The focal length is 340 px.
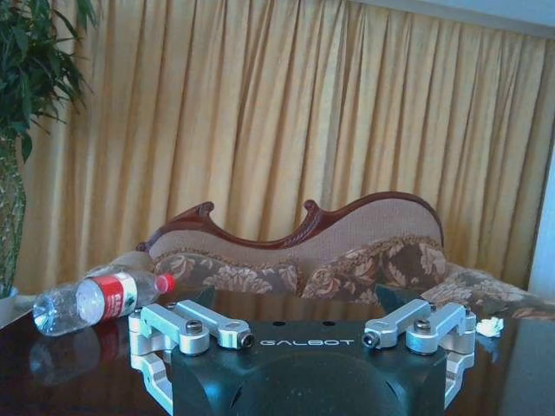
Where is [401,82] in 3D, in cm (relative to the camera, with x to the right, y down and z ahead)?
(87.8, -93.5, 245.5)

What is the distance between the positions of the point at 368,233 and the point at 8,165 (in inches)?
71.94

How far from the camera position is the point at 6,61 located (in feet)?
4.86

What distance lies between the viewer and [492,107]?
2.52 meters

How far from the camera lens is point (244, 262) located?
5.670ft

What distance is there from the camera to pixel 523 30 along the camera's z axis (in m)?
2.49

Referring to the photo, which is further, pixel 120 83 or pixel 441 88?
pixel 441 88

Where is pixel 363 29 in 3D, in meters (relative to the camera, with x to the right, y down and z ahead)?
(0.584, -1.281, 2.374)

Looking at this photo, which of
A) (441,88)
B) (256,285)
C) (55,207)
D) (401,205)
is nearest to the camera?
(256,285)

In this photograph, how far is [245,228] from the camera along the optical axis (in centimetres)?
239.6

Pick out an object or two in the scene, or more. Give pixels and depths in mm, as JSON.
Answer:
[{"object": "bottle", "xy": [96, 300], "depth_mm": 459}]

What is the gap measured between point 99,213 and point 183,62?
3.766ft

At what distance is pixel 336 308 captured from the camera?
26.06 inches

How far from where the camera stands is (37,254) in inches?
88.34

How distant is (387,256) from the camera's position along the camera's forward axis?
166.8 cm

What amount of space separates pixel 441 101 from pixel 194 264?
2.10m

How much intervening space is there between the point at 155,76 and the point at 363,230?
5.448 ft

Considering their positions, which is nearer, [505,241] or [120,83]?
[120,83]
